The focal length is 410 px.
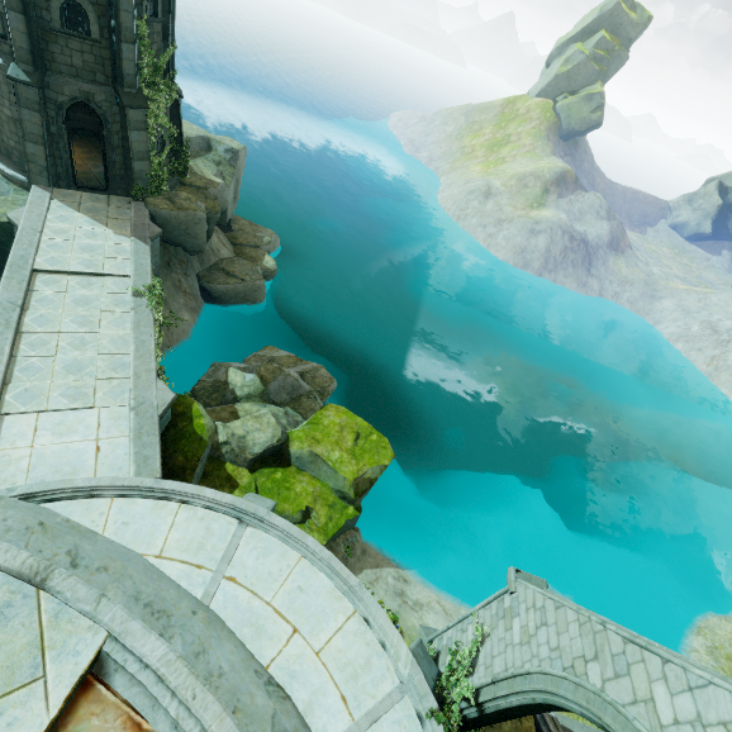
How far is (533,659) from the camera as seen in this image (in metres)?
7.86

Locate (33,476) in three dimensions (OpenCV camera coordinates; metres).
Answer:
(-7.63, 2.53, 9.50)

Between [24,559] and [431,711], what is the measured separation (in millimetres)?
9545

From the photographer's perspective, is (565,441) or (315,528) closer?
(315,528)

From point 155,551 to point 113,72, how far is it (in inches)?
695

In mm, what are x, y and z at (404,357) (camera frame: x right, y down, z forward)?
(3654, -844, 37999)

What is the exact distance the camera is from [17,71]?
14.6 m

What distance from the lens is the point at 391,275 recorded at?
138ft

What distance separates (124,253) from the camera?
15703 millimetres

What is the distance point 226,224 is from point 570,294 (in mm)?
34061

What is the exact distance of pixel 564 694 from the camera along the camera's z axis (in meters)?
6.83

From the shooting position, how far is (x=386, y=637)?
30.4 ft

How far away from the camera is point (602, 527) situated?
23.8 metres

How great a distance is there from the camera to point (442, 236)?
45.2 metres

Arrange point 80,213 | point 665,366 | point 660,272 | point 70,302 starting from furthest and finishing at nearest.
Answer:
point 660,272, point 665,366, point 80,213, point 70,302

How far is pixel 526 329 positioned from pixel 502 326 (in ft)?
7.37

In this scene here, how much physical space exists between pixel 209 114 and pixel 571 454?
2603 inches

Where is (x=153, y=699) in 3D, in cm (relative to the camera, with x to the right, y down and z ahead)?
(-87, 137, 171)

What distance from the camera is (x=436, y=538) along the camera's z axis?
1806 centimetres

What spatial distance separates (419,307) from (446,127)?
40.0 m

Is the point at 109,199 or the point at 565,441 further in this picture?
the point at 565,441

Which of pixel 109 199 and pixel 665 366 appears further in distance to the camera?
pixel 665 366

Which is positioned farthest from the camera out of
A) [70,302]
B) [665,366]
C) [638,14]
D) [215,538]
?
[638,14]
